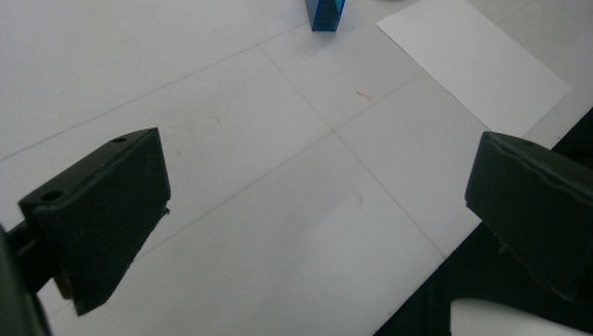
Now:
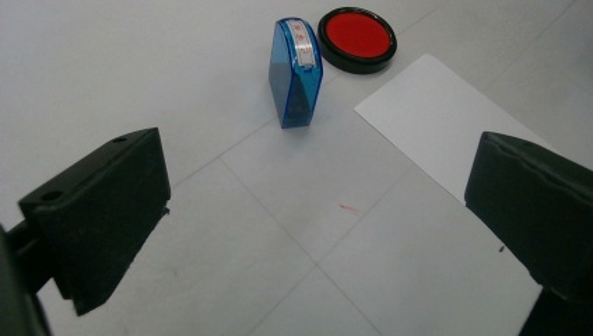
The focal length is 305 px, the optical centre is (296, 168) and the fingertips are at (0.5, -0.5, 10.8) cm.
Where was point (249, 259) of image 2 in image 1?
[278, 120]
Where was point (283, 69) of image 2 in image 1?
out of view
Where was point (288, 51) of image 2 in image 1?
out of view
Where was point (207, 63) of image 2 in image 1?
out of view
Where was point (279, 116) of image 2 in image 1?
[310, 21]
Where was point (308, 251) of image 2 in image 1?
[327, 120]
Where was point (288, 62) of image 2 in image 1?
out of view
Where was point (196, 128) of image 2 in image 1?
[239, 21]
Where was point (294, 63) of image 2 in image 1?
out of view
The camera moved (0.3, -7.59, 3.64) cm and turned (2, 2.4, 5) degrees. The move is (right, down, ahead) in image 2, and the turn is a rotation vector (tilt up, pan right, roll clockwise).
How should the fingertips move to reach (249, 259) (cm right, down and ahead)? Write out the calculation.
Same point in image 1: (278, 120)
Lens distortion: small
Corrected for the turn = (278, 120) rotated by (-2, -2.4, -5) degrees = (262, 133)
Parallax in y = 133 - 259 = -126 px
Pixels from centre = 133 - 168 = -35 px
Depth = (focal length * move down - pixels from centre * move ahead) / parallax = (305 * (-7.59) - (-35) * 3.64) / (-126) = (-2314.95 - (-127.4)) / (-126) = -2187.55 / (-126) = 17.4 cm
Right of the camera = (x - centre x) * depth / focal length = (249 - 296) * 17.4 / 305 = -2.7 cm
Down from the camera = (y - centre y) * depth / focal length = (259 - 168) * 17.4 / 305 = 5.2 cm
From the fingertips = (right, down, depth) - fingertips = (-2.7, 5.2, 17.4) - (0.5, -0.5, 10.8) = (-3.2, 5.7, 6.6) cm
Would the fingertips close on that exact spot? no
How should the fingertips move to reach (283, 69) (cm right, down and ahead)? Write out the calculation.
Same point in image 1: out of view, so can't triangulate
Depth by eye ≈ 19.5 cm
Right of the camera = (x - centre x) * depth / focal length = (283 - 296) * 19.5 / 305 = -0.8 cm
Down from the camera = (y - centre y) * depth / focal length = (69 - 168) * 19.5 / 305 = -6.3 cm
From the fingertips = (right, down, depth) - fingertips = (-0.8, -6.3, 19.5) - (0.5, -0.5, 10.8) = (-1.3, -5.8, 8.7) cm
Would the fingertips close on that exact spot? no
